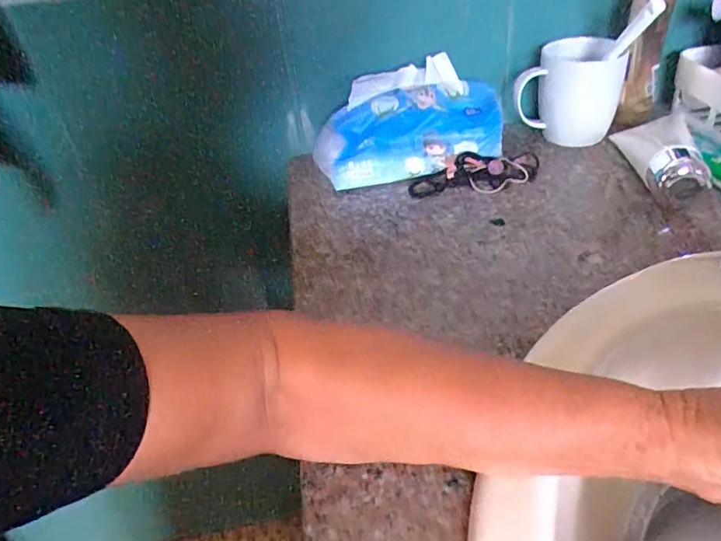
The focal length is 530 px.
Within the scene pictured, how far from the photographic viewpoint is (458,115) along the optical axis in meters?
0.548

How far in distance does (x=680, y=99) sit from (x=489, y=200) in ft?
0.928

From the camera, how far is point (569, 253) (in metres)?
0.444

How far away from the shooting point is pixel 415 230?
1.661 feet

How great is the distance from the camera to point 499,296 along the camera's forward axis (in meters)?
0.423

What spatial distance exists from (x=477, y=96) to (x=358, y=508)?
1.378ft

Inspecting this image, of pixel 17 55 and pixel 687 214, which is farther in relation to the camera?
pixel 17 55

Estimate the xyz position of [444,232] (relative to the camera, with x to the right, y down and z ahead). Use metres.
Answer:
(0.078, -0.036, 0.492)

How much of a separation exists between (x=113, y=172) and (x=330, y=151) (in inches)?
12.57

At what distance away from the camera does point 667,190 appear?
45.4cm

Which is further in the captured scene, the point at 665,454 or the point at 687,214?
the point at 687,214

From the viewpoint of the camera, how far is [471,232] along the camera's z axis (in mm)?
486

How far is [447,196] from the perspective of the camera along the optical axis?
0.541 metres

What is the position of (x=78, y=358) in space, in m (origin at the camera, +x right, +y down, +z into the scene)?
(-0.117, 0.037, 0.230)

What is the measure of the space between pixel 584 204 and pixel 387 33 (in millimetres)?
331

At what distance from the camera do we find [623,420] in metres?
0.233

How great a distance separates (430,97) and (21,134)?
0.499 metres

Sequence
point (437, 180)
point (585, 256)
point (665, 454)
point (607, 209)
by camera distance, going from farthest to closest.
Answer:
point (437, 180), point (607, 209), point (585, 256), point (665, 454)

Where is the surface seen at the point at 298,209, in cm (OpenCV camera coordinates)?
(-6.4, -6.5, 57.0)

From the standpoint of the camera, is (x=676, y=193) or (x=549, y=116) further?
(x=549, y=116)

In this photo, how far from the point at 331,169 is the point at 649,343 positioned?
0.341m

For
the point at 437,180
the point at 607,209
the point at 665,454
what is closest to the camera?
the point at 665,454

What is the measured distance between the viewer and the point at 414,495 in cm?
29.4
